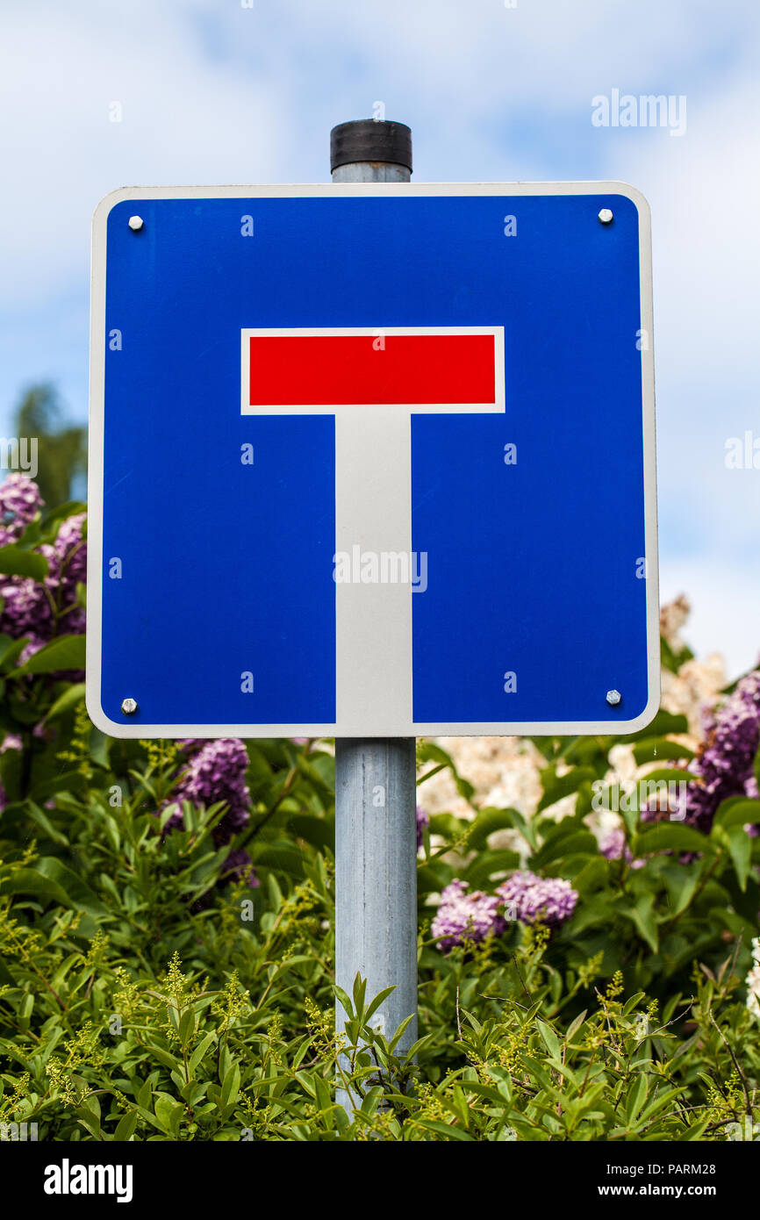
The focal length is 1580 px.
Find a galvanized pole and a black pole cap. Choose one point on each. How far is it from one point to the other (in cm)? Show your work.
Galvanized pole: at (375, 763), depth ≈ 120.0 cm
Black pole cap: at (369, 143), depth ≈ 124.0 cm
Gap across the image ≈ 48.1 cm
Depth gap = 124.0 - 120.0 = 4.0 cm
Straight-line distance = √(gap across the image² + depth gap²) = √(48.1² + 4.0²) = 48.3 cm
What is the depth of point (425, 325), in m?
1.208
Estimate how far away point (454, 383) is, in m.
1.201
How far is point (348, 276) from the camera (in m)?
1.215
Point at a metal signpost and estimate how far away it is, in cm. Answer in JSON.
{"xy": [372, 478], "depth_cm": 119.1}
